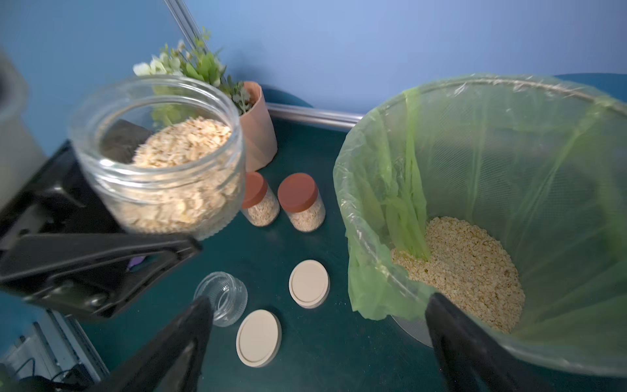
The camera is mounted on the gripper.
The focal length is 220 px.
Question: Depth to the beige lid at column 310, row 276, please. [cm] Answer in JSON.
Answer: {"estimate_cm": 44.0}

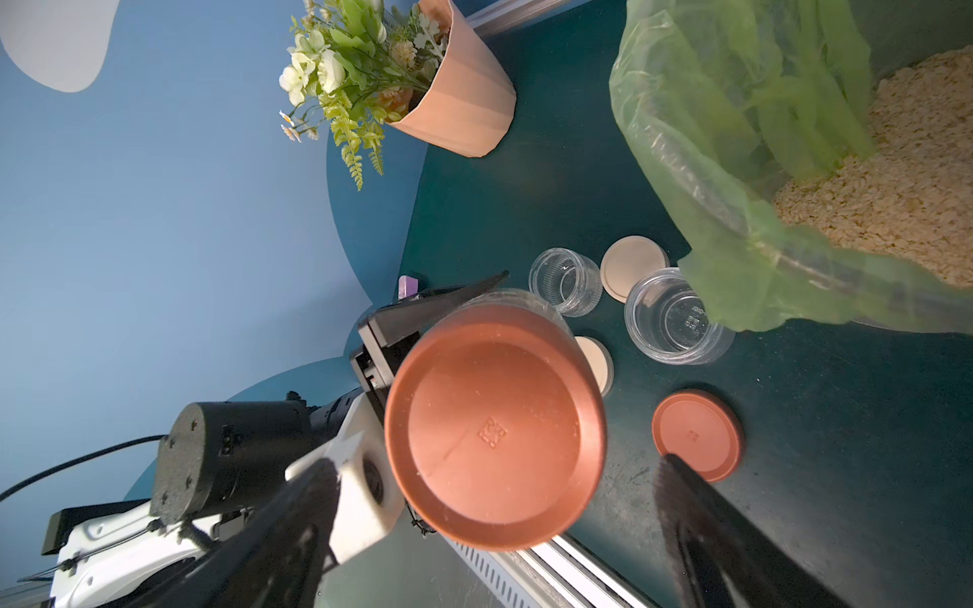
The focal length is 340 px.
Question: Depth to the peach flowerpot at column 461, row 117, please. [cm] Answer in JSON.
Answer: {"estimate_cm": 54.8}

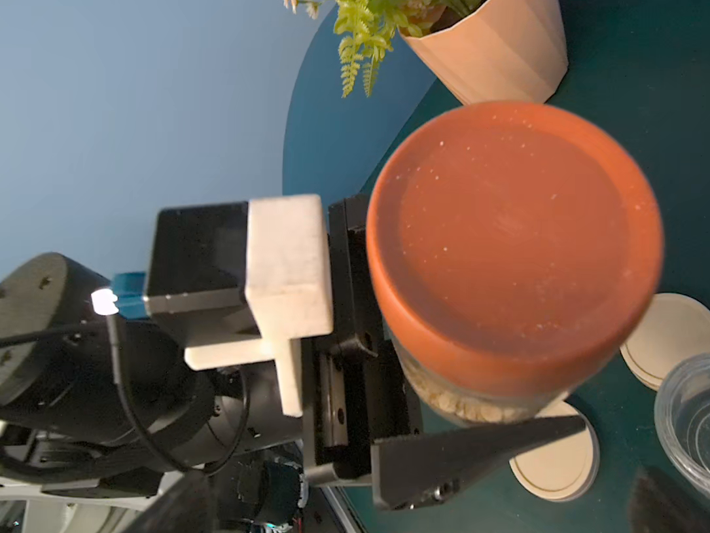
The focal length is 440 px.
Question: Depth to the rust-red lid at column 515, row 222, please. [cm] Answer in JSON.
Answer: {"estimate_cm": 10.1}

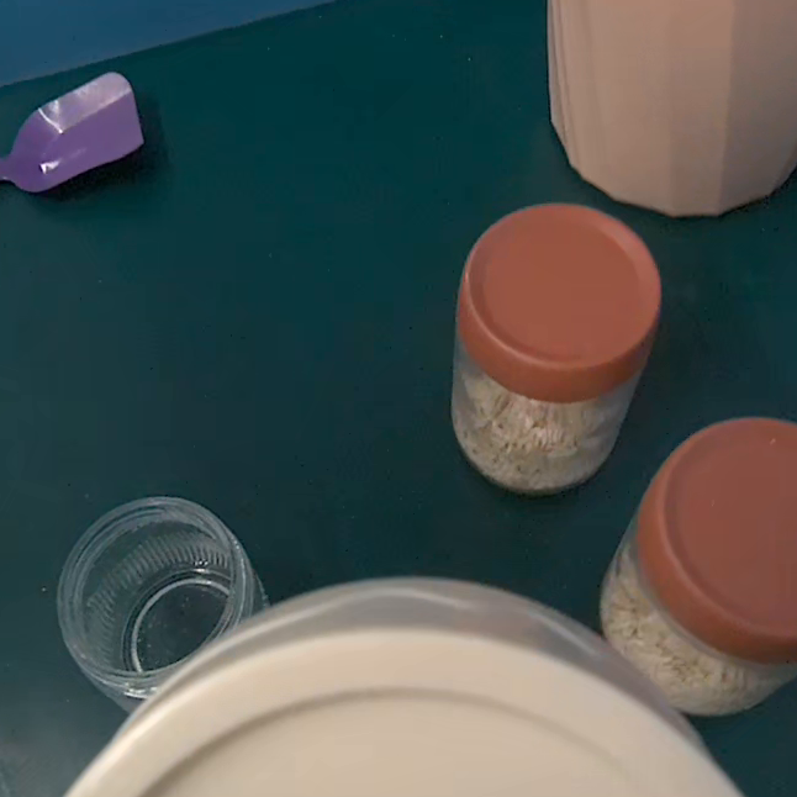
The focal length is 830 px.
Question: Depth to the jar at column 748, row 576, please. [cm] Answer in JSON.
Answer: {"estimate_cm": 28.4}

